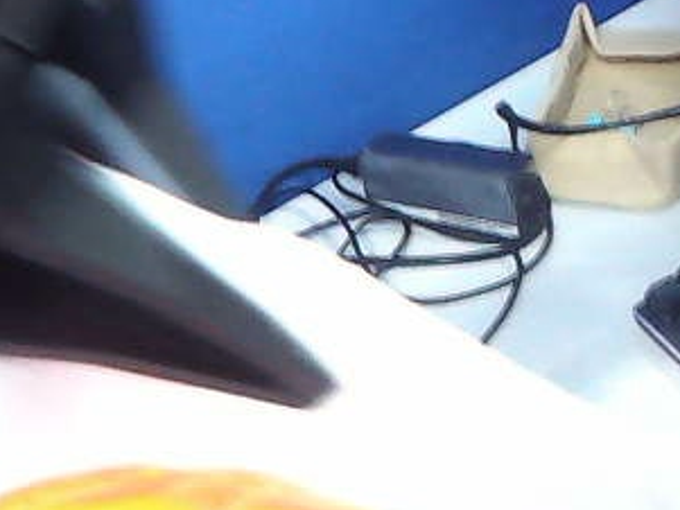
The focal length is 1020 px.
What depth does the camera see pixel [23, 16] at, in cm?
15.5 cm.
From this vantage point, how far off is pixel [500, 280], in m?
0.635 m.
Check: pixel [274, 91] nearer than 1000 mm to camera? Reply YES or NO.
YES.
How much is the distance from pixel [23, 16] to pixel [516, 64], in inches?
25.0 in.
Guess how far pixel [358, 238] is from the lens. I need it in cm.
68.6 cm.
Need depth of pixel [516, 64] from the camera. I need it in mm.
755 mm.
